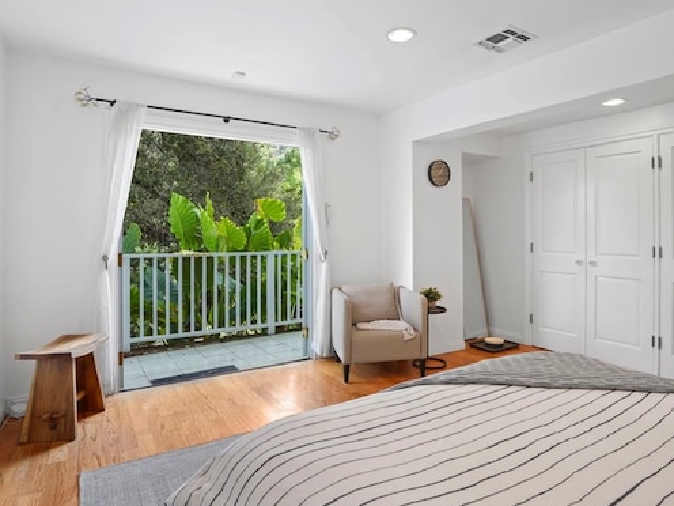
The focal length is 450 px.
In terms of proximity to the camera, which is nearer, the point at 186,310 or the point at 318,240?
the point at 318,240

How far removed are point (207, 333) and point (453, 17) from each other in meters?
3.80

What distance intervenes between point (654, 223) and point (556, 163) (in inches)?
42.6

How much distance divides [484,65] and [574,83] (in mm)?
656

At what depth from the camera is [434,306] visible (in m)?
4.02

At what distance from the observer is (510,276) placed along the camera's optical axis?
483 centimetres

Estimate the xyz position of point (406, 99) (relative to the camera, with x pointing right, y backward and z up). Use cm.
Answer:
(64, -404, 139)

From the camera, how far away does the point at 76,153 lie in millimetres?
3301

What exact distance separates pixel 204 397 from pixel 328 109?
2.73m

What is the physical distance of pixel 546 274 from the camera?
4.44 metres

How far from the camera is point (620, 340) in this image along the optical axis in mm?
3813

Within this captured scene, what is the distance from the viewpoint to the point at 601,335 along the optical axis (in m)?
3.97

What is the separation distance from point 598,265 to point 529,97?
183 centimetres

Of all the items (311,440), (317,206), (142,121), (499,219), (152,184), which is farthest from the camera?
(152,184)

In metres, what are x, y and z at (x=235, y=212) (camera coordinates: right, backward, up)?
(-1.43, -6.52, 0.58)

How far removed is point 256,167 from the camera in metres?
6.68

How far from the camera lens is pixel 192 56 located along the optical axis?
3097 millimetres

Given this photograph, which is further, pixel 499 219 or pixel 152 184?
pixel 152 184

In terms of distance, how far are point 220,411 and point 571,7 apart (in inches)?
127

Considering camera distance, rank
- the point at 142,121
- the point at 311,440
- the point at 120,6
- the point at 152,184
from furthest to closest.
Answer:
the point at 152,184 > the point at 142,121 > the point at 120,6 > the point at 311,440

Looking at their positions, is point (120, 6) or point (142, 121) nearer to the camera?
point (120, 6)

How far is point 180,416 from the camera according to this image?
3050 millimetres

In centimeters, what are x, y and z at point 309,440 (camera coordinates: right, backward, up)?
(-8, -129, -52)
